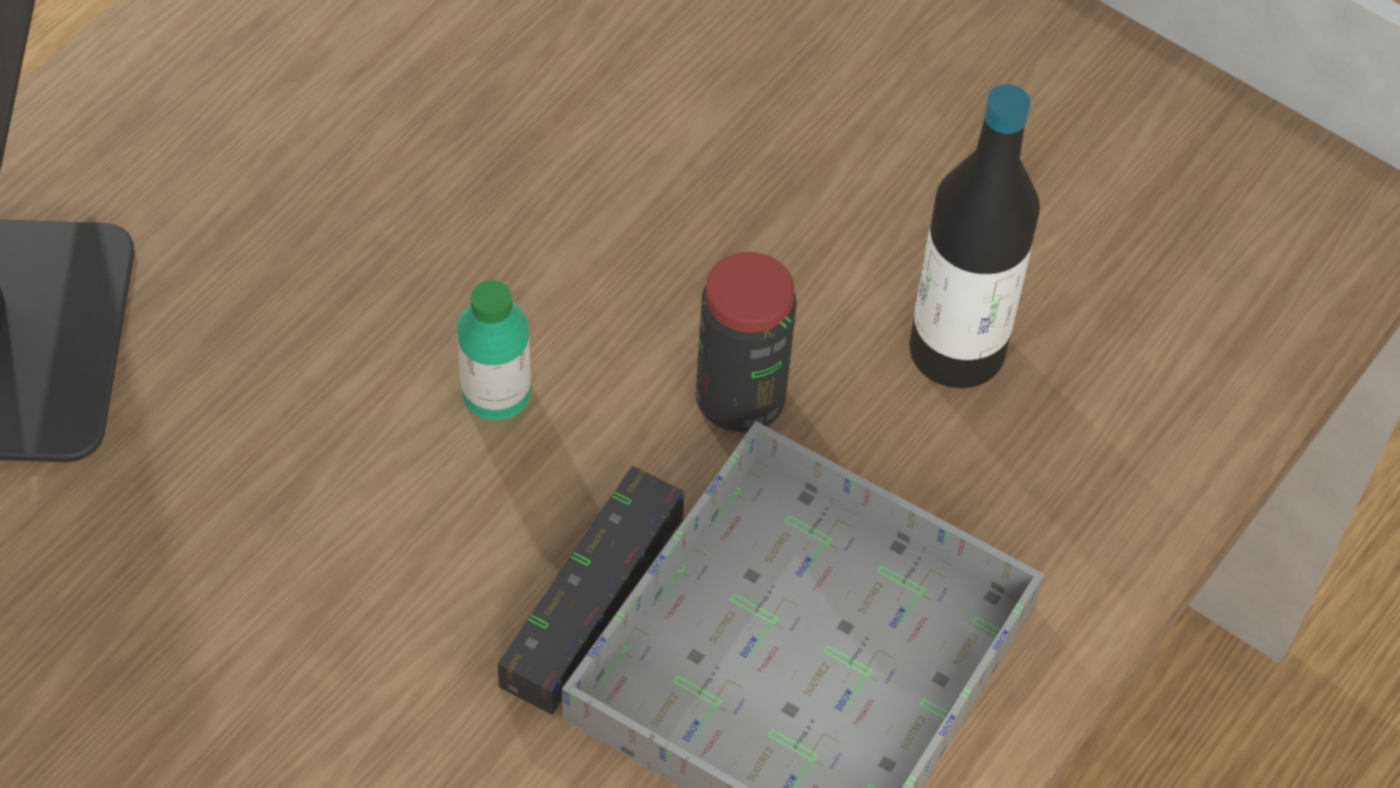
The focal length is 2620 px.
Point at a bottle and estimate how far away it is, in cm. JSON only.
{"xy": [977, 252], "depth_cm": 188.5}
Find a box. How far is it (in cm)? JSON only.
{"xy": [591, 588], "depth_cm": 188.0}
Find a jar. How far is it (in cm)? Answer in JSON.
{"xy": [745, 341], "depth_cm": 189.3}
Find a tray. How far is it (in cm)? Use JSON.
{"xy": [801, 633], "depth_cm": 190.5}
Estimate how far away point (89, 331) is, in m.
2.019
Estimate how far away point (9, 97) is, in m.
1.981
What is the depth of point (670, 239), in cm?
210.1
